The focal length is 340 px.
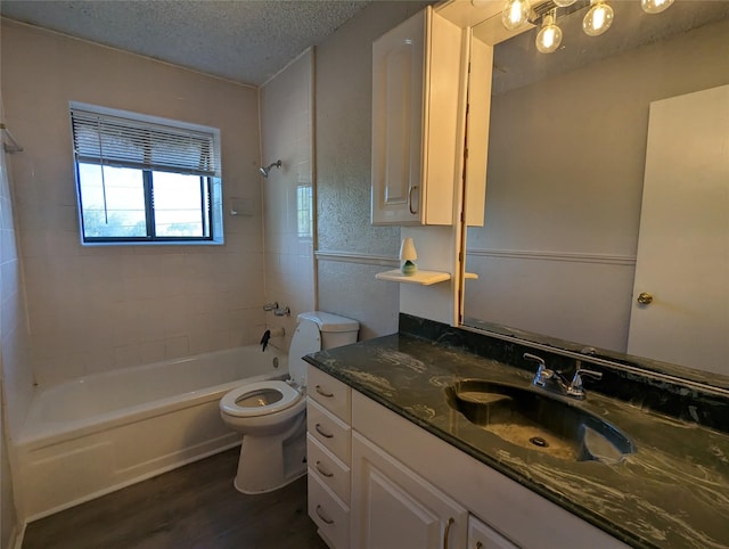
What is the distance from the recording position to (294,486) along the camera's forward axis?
1.84m

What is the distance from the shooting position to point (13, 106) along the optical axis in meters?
1.91

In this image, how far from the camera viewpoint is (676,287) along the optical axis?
0.95 metres

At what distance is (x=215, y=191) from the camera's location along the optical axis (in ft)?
8.82

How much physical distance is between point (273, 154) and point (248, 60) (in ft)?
2.01

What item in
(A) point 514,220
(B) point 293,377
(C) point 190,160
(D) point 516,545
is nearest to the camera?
(D) point 516,545

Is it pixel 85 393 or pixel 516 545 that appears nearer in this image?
pixel 516 545

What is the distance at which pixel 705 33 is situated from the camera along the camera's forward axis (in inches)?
34.7

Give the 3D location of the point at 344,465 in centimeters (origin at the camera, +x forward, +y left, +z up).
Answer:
(124, 7, -69)

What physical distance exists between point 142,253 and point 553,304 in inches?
98.2

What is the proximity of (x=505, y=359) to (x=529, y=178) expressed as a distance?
2.22ft

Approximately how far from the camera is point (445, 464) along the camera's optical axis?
2.88 feet

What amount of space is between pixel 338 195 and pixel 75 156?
1653 mm

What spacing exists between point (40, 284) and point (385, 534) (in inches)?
92.5

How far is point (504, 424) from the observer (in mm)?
1109

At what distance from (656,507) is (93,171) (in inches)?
118

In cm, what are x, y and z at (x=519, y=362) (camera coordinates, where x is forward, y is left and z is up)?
(127, -57, -33)

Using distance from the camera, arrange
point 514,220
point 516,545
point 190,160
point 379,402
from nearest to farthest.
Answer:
point 516,545 < point 379,402 < point 514,220 < point 190,160

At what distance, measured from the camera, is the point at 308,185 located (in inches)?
89.0

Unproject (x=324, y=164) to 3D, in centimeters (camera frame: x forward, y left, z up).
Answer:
(210, 25, 67)

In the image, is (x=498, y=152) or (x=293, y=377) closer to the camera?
(x=498, y=152)

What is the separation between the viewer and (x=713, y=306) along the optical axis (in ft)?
2.93
